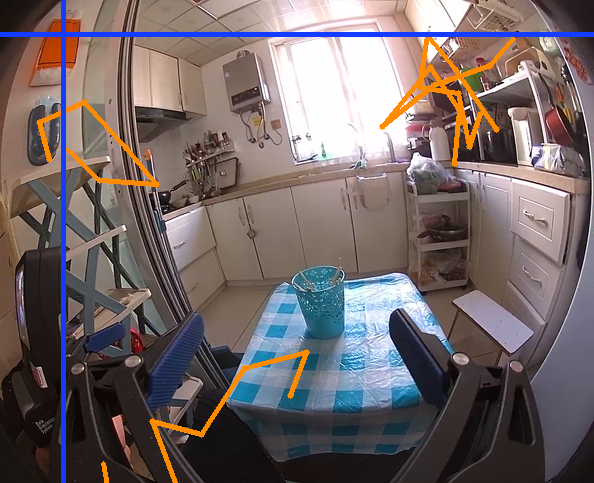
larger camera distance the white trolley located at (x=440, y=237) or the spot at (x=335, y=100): the spot at (x=335, y=100)
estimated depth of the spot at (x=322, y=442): 0.40 m
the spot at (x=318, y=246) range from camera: 1.62 m
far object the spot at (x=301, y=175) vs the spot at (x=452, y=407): the spot at (x=301, y=175)
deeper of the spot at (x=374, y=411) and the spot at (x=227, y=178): the spot at (x=227, y=178)
